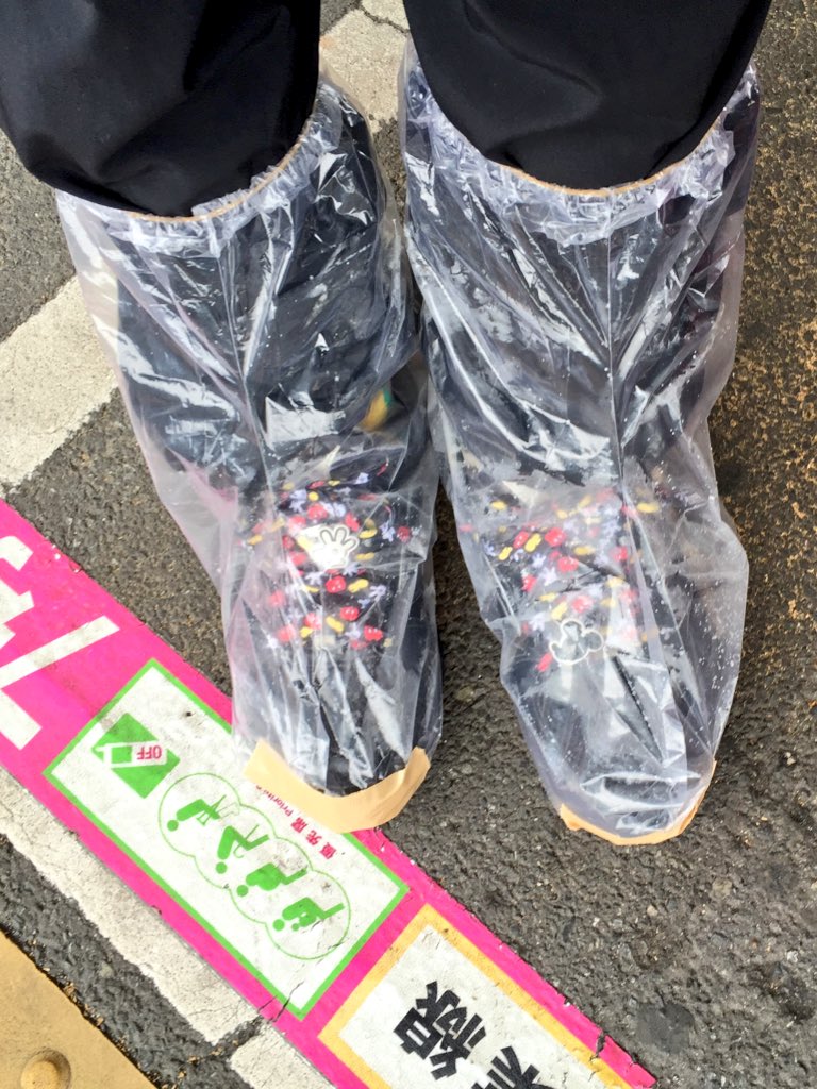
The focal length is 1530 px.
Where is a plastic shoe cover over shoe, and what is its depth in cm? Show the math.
Position in the image: (593, 448)
Edges: (413, 55), (642, 840)
Size in pixels = sqrt((642 - 413)^2 + (840 - 55)^2) = 818 px
Physical size ≈ 41.6 cm
Distance = focal length * physical size / size in pixels = 1530 * 41.6 / 818 = 77.8 cm
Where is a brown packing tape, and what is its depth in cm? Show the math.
Position in the image: (333, 805)
Edges: (244, 772), (410, 799)
Size in pixels = sqrt((410 - 244)^2 + (799 - 772)^2) = 168 px
Physical size ≈ 8.9 cm
Distance = focal length * physical size / size in pixels = 1530 * 8.9 / 168 = 81.1 cm
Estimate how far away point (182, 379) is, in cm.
79.2
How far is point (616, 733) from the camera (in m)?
0.777
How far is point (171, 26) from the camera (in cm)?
62.5
